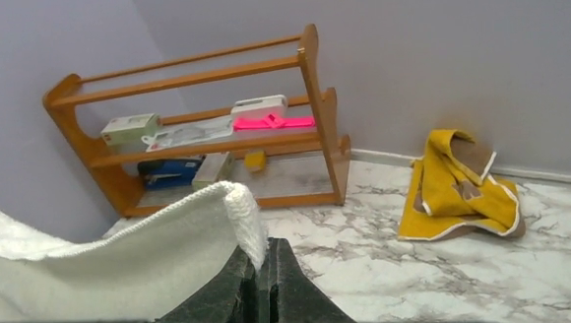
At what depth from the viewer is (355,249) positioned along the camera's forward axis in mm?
694

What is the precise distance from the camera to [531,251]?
602mm

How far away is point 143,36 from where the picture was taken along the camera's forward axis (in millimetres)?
1005

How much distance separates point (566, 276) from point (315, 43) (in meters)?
0.486

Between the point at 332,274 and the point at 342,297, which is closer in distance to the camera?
the point at 342,297

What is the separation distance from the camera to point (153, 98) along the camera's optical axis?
1013mm

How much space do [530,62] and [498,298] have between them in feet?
1.125

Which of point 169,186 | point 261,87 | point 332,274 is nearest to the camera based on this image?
point 332,274

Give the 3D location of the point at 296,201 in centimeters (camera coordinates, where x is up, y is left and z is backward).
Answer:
(-7.6, -2.1, -80.1)

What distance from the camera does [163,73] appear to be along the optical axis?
993 mm

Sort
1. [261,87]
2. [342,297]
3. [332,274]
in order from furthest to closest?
[261,87], [332,274], [342,297]

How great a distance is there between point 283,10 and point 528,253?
1.862ft

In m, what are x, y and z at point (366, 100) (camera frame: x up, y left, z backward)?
(0.114, -0.154, -0.821)

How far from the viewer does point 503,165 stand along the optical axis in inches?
29.51

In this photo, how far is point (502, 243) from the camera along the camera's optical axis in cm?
62.5

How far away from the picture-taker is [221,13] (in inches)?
34.07

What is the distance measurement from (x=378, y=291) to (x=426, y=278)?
0.240ft

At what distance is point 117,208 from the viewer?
0.901 m

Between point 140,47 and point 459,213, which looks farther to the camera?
point 140,47

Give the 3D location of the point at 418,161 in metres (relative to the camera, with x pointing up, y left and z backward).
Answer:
(0.000, -0.251, -0.805)

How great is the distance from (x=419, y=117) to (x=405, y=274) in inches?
11.77

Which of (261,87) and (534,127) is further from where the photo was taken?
(261,87)

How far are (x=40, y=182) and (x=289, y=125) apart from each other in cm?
51.1
